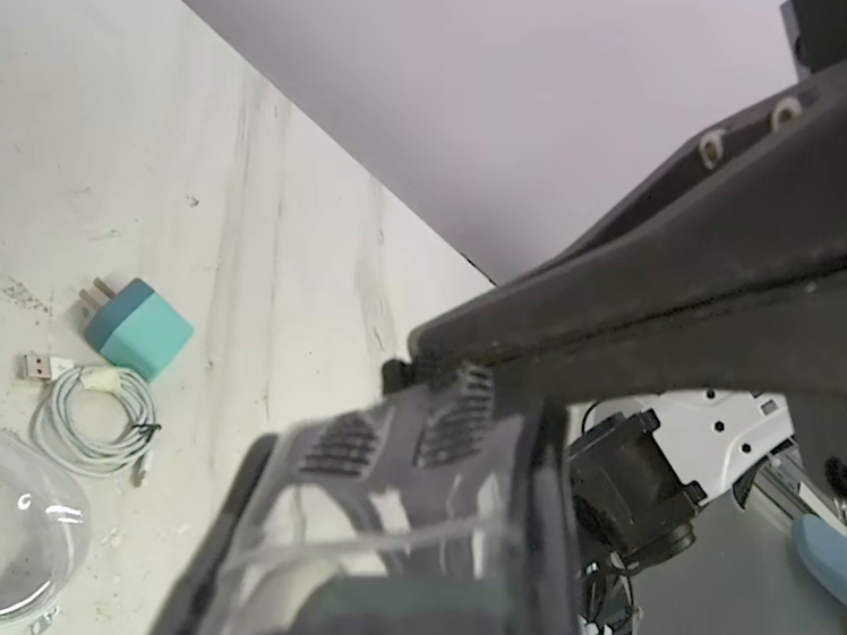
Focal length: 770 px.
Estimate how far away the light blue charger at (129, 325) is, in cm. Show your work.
Actual span ≈ 4.8 cm
Endpoints: (105, 302), (170, 363)
Apparent span = √((170 − 105)² + (363 − 302)²) = 89 px
Distance = focal length × actual span ÷ apparent span = 770 × 4.8 ÷ 89 = 41.5 cm
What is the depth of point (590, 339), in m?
0.104
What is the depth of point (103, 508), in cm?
38.5
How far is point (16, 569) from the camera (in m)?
0.345
